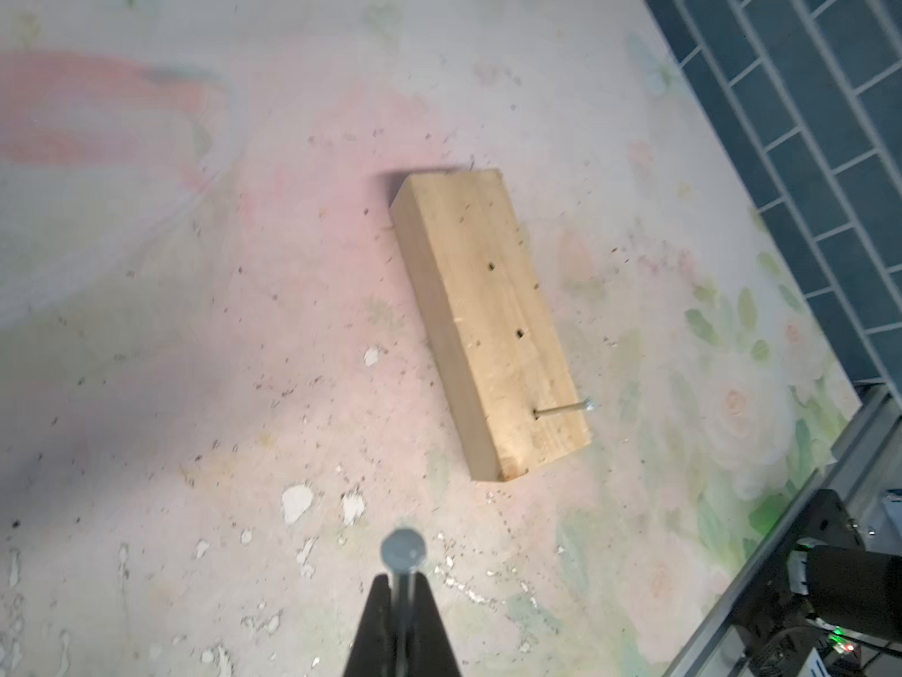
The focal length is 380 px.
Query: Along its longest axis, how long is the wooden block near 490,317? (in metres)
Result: About 0.199 metres.
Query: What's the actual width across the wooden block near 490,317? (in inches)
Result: 3.4 inches
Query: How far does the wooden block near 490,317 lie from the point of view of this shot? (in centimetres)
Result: 25.6 centimetres or so.
